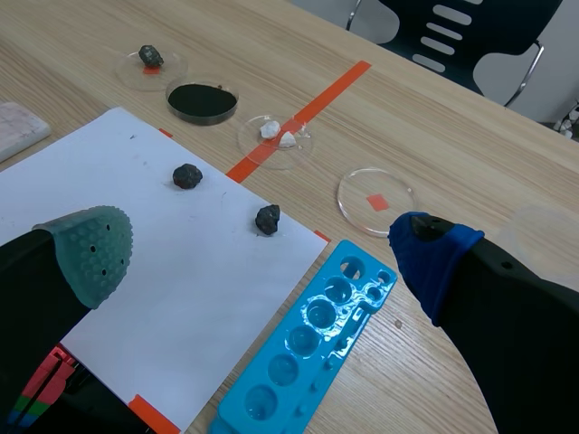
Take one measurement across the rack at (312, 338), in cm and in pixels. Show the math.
Actual size: about 4.9 cm
Edges: (274, 331), (335, 376)
Apparent size = sqrt((335 - 274)^2 + (376 - 331)^2) = 76 px
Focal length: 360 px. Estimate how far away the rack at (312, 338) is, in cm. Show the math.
Distance from the camera = focal length * actual size / apparent size = 360 * 4.9 / 76 = 23.2 cm
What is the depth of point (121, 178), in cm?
36.3
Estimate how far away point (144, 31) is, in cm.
51.8
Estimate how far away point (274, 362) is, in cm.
21.8
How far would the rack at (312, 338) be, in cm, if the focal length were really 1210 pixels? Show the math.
Distance from the camera = focal length * actual size / apparent size = 1210 * 4.9 / 76 = 78.0 cm
